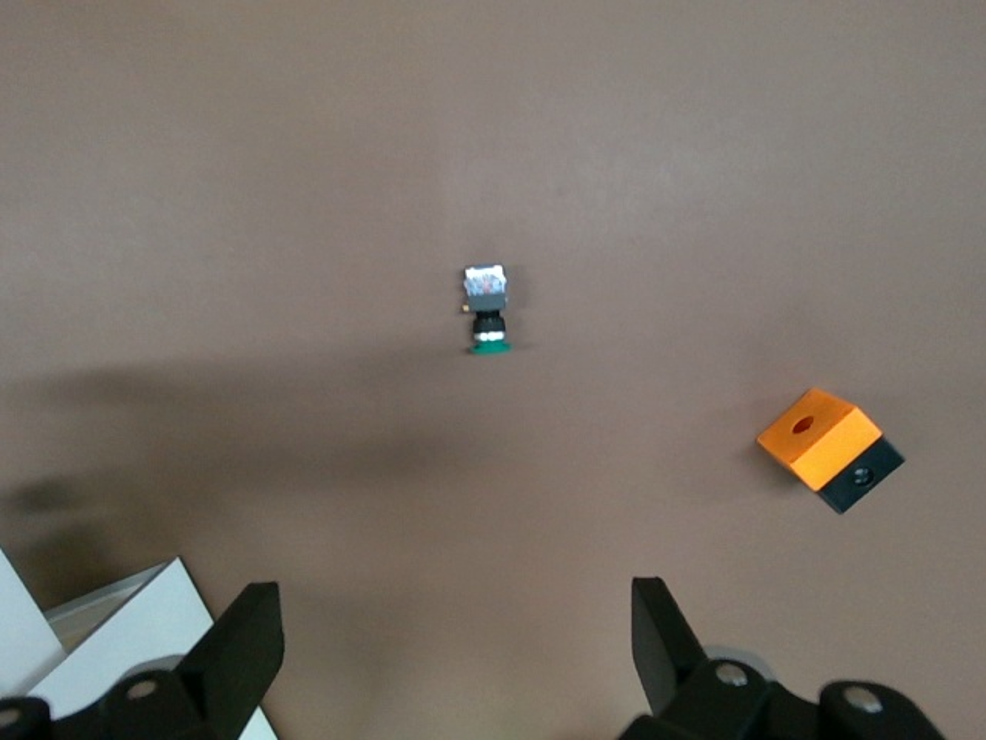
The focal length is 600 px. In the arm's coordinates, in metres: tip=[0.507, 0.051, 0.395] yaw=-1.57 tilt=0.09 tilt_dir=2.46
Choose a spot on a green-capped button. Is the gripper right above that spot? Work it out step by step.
Green-capped button: pixel (489, 324)
Going straight down, the gripper lands at: (505, 356)
Gap right in the image ≈ -0.013 m
Gap up in the image ≈ 0.033 m
Image right, in the arm's axes = (cos(yaw), sin(yaw)) = (cos(-1.57), sin(-1.57)) = (0.001, -1.000)
Image up, in the arm's axes = (-sin(yaw), cos(yaw)) = (1.000, 0.001)
Move = gap right * image right + gap up * image up = -0.013 * (0.001, -1.000) + 0.033 * (1.000, 0.001) = (0.033, 0.013) m
Goal = tip + move = (0.507, 0.051) + (0.033, 0.013) = (0.540, 0.064) m
Distance to move = sqrt(0.033^2 + 0.013^2) = 0.035 m
Lined up (within 0.02 m)? 0.035 >= 0.02, so no
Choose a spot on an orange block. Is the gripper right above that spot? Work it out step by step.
Orange block: pixel (825, 441)
Going straight down, the gripper lands at: (505, 356)
Gap right in the image ≈ 0.266 m
Gap up in the image ≈ -0.061 m
Image right, in the arm's axes = (cos(yaw), sin(yaw)) = (cos(-1.57), sin(-1.57)) = (0.001, -1.000)
Image up, in the arm's axes = (-sin(yaw), cos(yaw)) = (1.000, 0.001)
Move = gap right * image right + gap up * image up = 0.266 * (0.001, -1.000) + (-0.061) * (1.000, 0.001) = (-0.061, -0.266) m
Goal = tip + move = (0.507, 0.051) + (-0.061, -0.266) = (0.446, -0.215) m
Distance to move = sqrt((-0.061)^2 + (-0.266)^2) = 0.273 m
Lined up (within 0.02 m)? 0.273 >= 0.02, so no
